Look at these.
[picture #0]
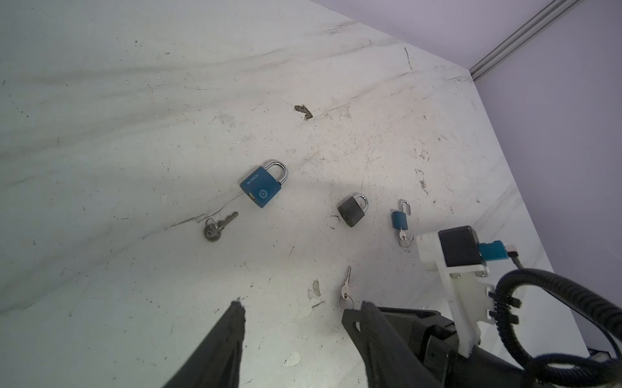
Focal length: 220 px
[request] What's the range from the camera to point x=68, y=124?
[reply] 221 mm
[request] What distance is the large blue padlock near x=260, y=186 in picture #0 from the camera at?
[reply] 264 mm
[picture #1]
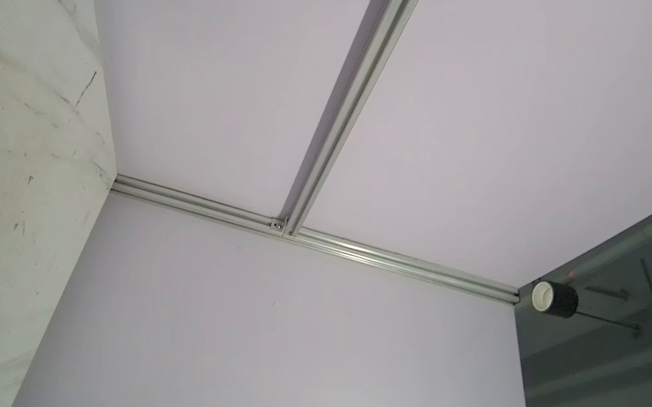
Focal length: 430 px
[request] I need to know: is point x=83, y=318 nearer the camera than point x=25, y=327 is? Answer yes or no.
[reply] no
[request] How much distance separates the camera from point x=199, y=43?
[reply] 617 mm
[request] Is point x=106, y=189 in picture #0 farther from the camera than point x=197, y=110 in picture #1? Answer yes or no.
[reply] no
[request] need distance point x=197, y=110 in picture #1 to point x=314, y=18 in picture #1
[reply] 262 mm
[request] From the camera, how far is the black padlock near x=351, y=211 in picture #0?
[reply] 309 mm
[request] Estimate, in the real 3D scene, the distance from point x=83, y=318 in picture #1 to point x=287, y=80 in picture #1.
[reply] 549 mm
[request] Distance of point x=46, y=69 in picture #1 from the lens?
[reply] 467 mm
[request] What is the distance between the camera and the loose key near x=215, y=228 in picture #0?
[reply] 239 mm
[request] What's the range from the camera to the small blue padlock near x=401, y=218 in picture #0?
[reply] 345 mm
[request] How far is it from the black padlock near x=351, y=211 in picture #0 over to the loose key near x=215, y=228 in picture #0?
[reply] 177 mm
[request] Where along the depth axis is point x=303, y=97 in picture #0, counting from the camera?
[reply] 360 mm
